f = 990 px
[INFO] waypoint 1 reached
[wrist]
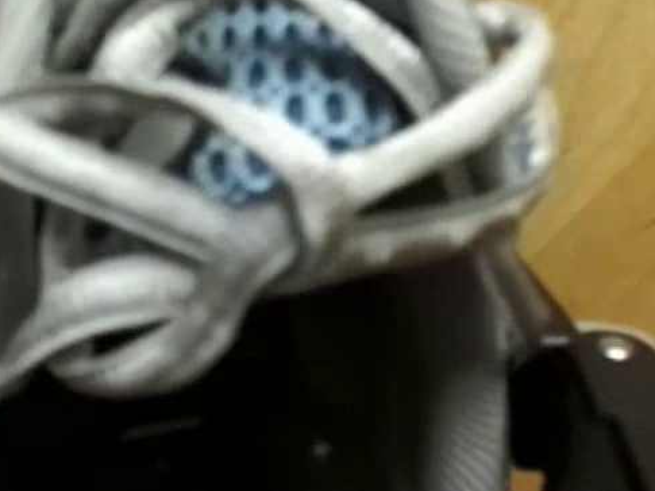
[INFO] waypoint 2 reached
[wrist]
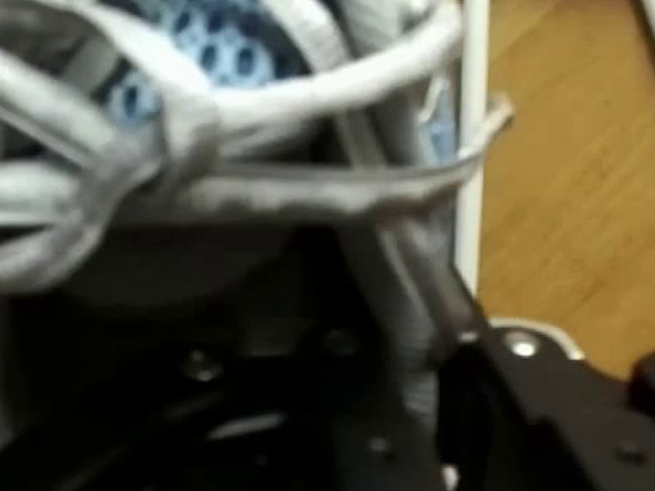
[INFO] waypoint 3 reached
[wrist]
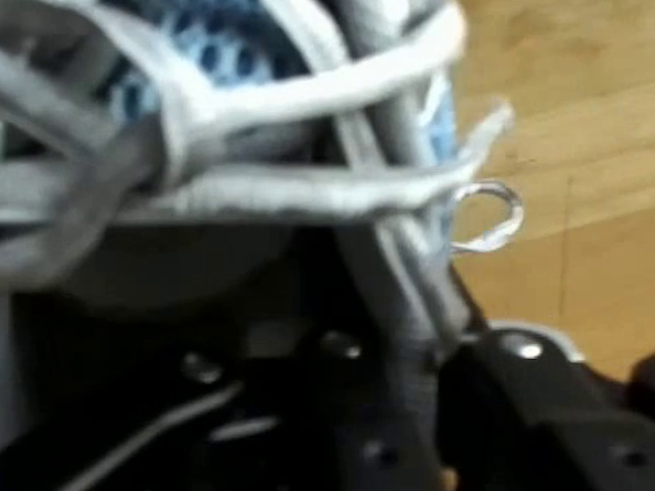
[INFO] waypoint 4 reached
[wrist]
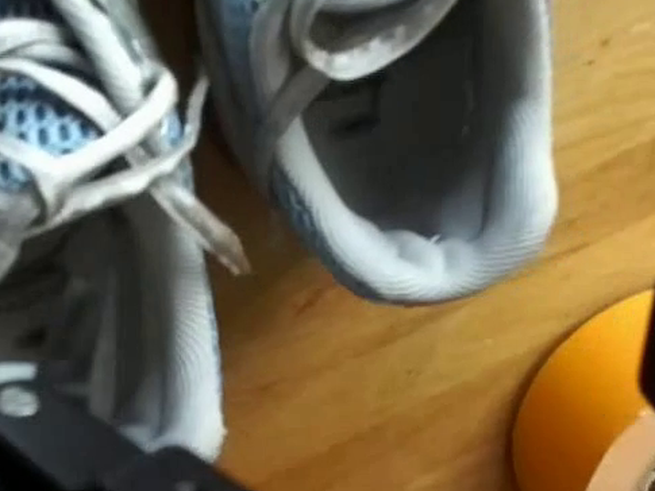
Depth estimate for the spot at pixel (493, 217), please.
It's roughly 23.7 cm from the lens.
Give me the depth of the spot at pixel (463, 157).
The depth is 26.9 cm.
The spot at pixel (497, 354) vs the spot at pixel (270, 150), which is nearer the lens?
Should be the spot at pixel (270, 150).
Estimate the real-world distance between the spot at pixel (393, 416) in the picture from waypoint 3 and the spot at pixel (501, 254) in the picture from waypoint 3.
Roughly 31.9 cm.
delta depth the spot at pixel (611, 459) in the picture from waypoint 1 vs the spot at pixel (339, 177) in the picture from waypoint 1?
Roughly 2.1 cm farther from the camera.
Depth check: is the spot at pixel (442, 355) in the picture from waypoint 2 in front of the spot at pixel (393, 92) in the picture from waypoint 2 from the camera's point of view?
no
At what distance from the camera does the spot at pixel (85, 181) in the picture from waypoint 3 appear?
Roughly 9.8 cm.
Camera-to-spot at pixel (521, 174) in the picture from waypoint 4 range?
The camera is 23.5 cm from the spot at pixel (521, 174) in the picture from waypoint 4.
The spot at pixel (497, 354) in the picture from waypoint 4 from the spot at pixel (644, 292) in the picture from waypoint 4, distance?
Just about 5.8 cm.
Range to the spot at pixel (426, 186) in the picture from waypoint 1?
10.2 cm.
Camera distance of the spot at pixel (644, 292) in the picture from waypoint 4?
Maybe 38.4 cm.
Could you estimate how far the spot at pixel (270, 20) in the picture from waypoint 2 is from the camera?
Maybe 10.5 cm.
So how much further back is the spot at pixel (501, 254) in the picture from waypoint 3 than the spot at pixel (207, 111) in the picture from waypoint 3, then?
32.2 cm.
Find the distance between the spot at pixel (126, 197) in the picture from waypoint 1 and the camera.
It's 9.0 cm away.
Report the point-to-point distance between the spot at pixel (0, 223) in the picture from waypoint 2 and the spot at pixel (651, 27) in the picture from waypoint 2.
Roughly 26.4 cm.
